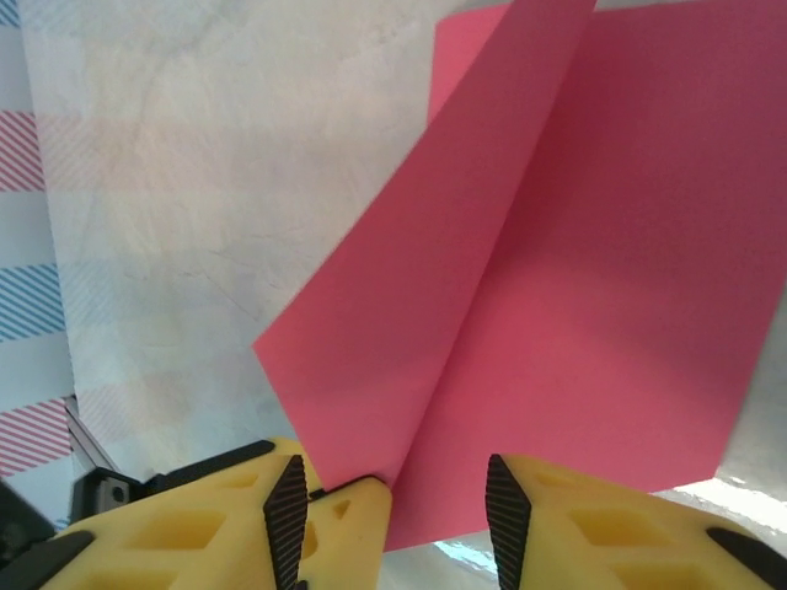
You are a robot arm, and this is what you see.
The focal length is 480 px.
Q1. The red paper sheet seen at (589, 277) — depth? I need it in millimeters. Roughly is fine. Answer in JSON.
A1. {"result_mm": 119}

